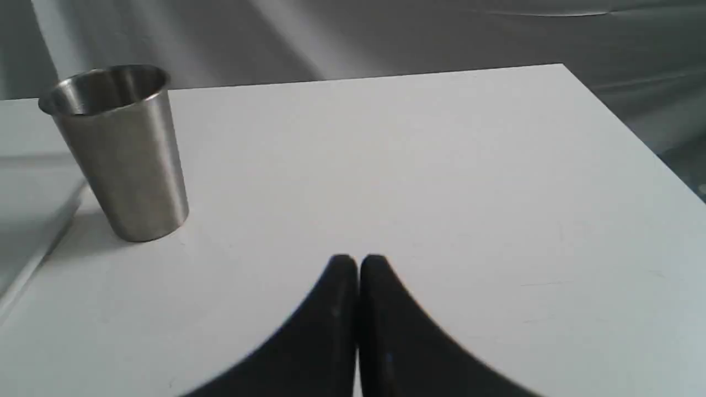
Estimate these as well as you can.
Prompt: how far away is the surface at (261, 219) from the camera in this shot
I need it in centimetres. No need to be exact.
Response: Maybe 43 centimetres.

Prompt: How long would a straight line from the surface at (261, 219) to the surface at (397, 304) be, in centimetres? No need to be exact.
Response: Straight line: 35 centimetres.

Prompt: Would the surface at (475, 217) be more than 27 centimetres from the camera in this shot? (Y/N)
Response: Y

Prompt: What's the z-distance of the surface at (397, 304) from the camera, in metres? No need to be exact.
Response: It's 0.09 metres away.

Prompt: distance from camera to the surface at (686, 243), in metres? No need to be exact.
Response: The surface at (686, 243) sits about 0.40 metres away.

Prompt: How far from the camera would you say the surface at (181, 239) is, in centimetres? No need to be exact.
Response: The surface at (181, 239) sits about 41 centimetres away.

